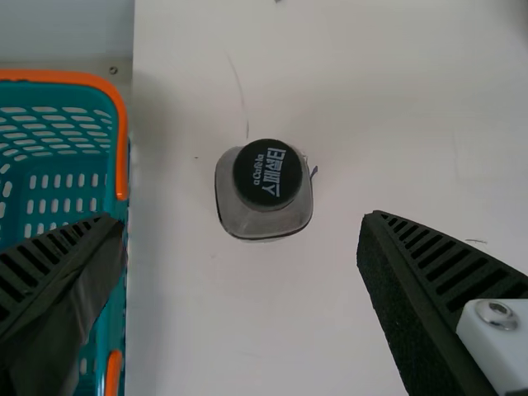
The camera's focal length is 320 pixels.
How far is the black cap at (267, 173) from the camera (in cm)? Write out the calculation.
True span ≈ 4.0 cm
Endpoints: (263, 139), (273, 209)
Apparent span = √((273 - 263)² + (209 - 139)²) = 71 px
Depth = focal length × true span / apparent span = 320 × 4.0 / 71 = 18.0 cm
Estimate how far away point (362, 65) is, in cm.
37.8
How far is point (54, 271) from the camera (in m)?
0.08
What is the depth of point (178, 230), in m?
0.33
